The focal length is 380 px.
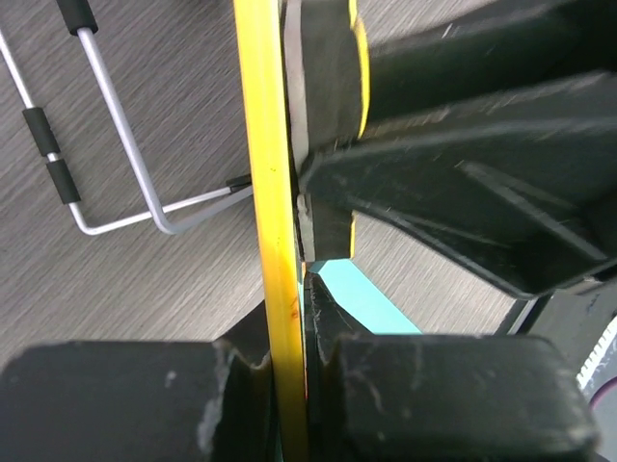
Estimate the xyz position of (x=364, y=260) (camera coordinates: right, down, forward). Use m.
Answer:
(0.047, 0.023, 0.319)

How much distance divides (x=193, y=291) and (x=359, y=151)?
0.21 metres

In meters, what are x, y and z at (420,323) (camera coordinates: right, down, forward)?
(0.102, 0.084, 0.347)

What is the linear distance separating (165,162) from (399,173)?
0.669 feet

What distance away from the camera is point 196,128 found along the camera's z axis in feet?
0.85

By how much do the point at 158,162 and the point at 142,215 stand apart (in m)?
0.04

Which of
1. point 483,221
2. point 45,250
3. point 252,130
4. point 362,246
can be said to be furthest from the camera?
point 362,246

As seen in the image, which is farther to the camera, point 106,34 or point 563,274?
point 106,34

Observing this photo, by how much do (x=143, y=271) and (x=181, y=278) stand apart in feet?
0.08

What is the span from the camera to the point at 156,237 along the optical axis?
255 mm

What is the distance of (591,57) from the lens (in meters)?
0.11

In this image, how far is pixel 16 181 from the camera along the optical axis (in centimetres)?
22.2

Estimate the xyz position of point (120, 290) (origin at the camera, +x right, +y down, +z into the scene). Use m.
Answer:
(-0.125, 0.038, 0.249)

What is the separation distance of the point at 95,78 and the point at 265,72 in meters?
0.22

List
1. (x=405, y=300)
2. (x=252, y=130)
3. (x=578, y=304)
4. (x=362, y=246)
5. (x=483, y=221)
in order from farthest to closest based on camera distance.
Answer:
1. (x=578, y=304)
2. (x=405, y=300)
3. (x=362, y=246)
4. (x=483, y=221)
5. (x=252, y=130)

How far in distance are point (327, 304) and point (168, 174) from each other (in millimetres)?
185

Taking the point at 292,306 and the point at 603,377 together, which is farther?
the point at 603,377

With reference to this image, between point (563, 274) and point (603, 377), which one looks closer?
point (563, 274)

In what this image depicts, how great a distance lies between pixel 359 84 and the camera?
83 millimetres

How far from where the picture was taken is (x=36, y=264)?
0.23m

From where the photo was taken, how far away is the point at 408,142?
0.08 meters

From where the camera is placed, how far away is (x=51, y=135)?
0.23 metres

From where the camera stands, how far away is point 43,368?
35 mm
